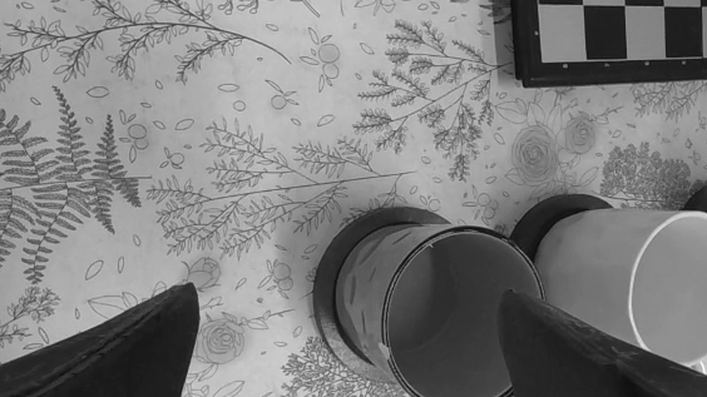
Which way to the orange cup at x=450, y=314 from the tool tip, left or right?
right
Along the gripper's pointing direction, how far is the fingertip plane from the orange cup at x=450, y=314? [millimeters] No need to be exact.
96 mm
